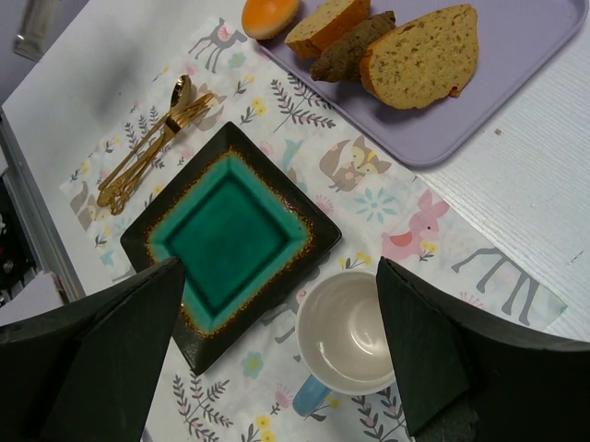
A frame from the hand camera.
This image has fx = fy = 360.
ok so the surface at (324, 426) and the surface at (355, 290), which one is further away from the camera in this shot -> the surface at (324, 426)
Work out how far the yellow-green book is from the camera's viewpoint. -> can't see any yellow-green book
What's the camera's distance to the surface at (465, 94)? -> approx. 35.2cm
